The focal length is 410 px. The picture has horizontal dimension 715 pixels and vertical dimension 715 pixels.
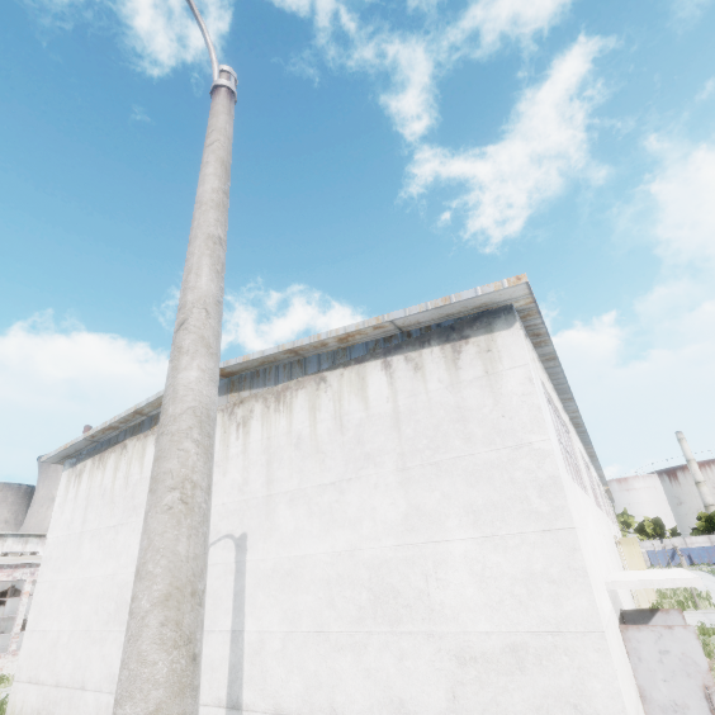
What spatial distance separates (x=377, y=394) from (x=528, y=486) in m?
3.46

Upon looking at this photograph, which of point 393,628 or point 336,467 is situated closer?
point 393,628

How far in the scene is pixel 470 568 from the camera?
6470 mm

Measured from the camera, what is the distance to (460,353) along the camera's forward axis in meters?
8.00

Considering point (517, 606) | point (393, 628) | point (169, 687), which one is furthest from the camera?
point (393, 628)

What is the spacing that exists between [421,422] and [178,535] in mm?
5952

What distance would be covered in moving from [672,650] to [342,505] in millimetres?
6427

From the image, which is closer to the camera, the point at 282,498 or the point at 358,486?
the point at 358,486

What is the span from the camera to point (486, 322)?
7.95 m

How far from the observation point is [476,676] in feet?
19.3

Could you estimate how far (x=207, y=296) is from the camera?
130 inches

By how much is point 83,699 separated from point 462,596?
10.7m

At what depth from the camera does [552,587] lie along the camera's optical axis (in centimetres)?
580

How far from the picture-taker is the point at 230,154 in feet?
14.0

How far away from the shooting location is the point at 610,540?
596 inches

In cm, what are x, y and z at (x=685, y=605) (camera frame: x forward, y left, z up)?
(2274, -1898, -1441)

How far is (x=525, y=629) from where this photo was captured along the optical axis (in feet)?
19.0

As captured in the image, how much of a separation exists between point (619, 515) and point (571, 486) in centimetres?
7941

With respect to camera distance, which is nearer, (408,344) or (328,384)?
(408,344)

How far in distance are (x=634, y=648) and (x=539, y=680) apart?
10.6 feet

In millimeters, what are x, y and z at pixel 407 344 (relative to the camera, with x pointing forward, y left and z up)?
(8747, -1084, 256)

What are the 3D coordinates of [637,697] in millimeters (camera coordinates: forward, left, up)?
(6515, -4684, -5717)

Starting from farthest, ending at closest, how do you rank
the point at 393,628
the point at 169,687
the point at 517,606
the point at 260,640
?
the point at 260,640, the point at 393,628, the point at 517,606, the point at 169,687
